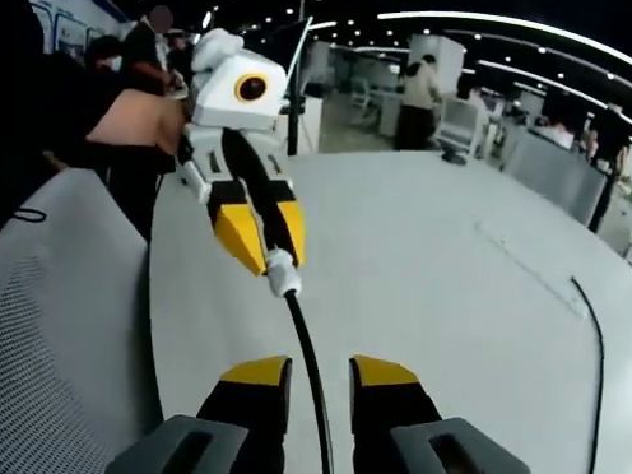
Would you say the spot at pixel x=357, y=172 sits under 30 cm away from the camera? no
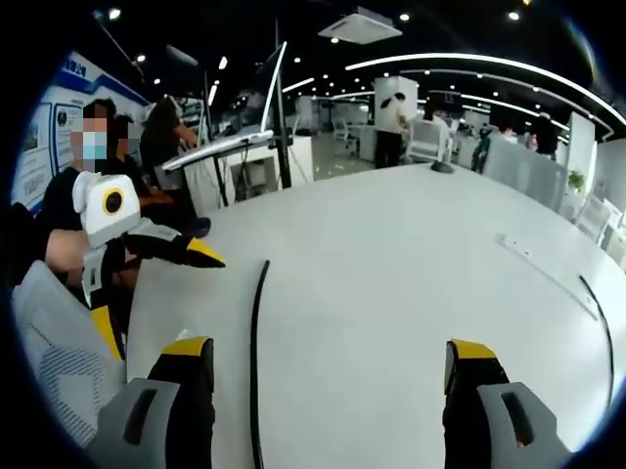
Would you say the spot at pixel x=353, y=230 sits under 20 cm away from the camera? no
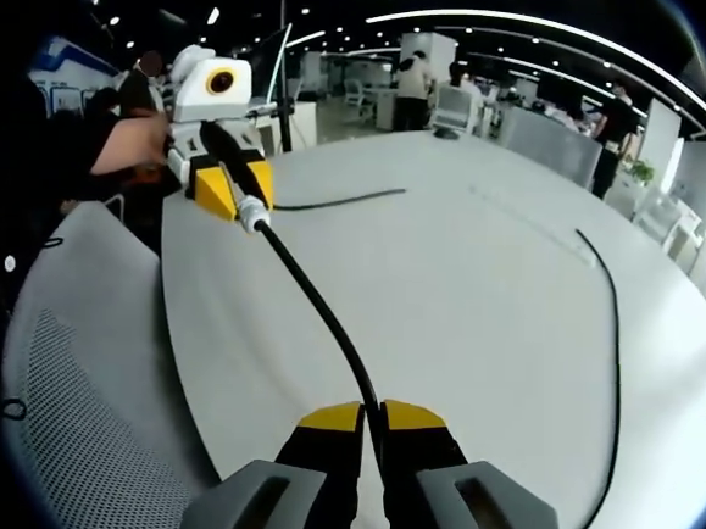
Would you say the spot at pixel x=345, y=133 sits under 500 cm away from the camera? yes
